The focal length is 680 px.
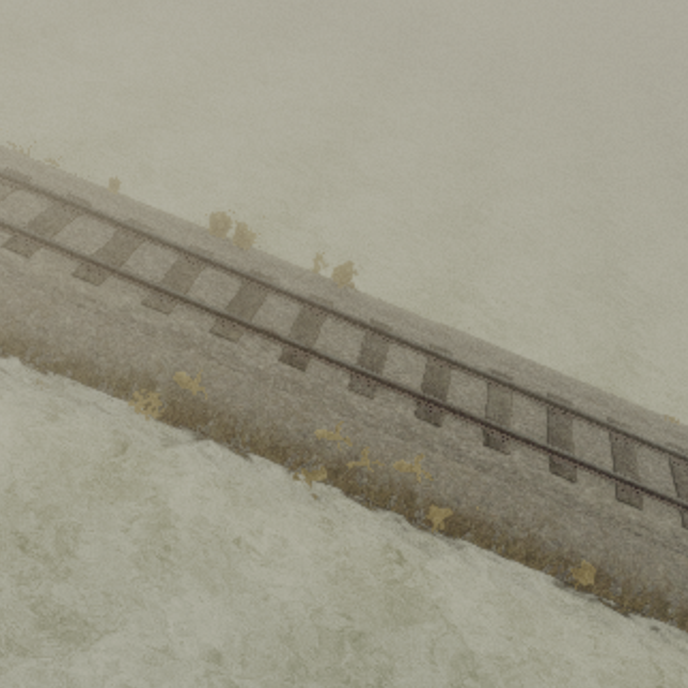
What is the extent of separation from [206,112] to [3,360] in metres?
14.0

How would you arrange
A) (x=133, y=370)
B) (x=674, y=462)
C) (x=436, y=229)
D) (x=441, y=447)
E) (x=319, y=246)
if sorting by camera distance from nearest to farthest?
1. (x=133, y=370)
2. (x=441, y=447)
3. (x=674, y=462)
4. (x=319, y=246)
5. (x=436, y=229)

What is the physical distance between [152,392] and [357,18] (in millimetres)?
30725

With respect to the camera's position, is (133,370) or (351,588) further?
(133,370)

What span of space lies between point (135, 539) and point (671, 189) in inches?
1235

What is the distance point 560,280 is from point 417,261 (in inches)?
210

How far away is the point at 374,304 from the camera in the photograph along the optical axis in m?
16.0

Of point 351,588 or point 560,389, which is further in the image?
point 560,389

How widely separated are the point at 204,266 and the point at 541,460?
795cm

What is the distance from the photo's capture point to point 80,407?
1195 cm

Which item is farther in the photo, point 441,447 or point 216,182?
point 216,182

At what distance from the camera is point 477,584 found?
12095 millimetres

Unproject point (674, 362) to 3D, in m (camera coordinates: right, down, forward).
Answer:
(9.95, 0.65, 21.11)

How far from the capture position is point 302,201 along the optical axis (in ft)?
69.0

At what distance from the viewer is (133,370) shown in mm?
11971

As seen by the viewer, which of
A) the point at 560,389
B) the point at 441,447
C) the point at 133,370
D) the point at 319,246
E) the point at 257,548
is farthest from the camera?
the point at 319,246

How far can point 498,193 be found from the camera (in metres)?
26.7

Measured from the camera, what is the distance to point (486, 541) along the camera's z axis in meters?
12.1

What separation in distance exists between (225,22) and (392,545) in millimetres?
25403

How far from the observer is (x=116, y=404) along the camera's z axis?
12.0 metres

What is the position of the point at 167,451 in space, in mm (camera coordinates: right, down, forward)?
(-3162, 1960, 11957)

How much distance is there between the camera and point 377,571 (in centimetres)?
1167
